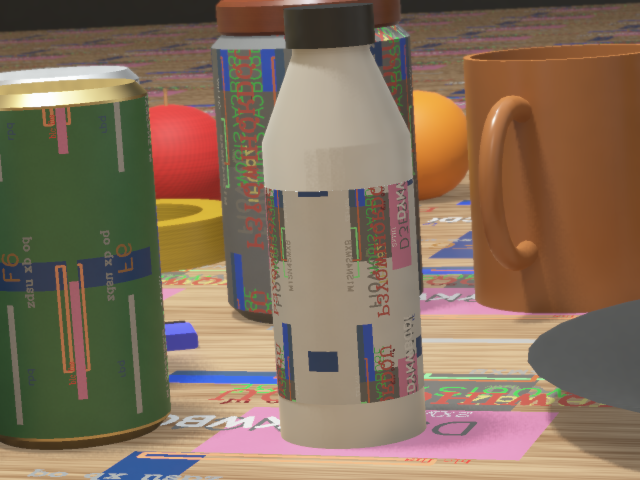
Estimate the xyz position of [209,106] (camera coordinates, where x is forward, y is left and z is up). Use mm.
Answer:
(2018, 109, 131)

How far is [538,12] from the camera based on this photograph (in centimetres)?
344.9

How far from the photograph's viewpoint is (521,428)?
69.1 centimetres

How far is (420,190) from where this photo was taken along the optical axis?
1.236 meters

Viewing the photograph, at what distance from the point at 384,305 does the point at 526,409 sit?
7.7 cm

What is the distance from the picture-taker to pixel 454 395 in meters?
0.744

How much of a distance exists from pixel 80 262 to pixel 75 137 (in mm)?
42

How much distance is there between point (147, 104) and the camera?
2.326 feet

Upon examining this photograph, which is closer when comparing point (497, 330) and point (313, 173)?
point (313, 173)

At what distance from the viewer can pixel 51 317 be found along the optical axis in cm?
68.9

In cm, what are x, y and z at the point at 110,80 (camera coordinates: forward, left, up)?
(72.1, 7.4, 5.6)

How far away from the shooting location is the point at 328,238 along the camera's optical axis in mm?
668

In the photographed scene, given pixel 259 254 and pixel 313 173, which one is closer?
pixel 313 173

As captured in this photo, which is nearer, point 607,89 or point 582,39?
point 607,89

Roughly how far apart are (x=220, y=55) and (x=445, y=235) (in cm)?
26.5

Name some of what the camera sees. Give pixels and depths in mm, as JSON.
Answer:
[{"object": "mug", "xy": [554, 176], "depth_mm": 873}, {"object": "bottle", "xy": [342, 240], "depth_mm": 667}]

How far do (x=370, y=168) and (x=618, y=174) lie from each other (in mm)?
237

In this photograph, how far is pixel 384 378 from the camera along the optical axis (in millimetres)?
677
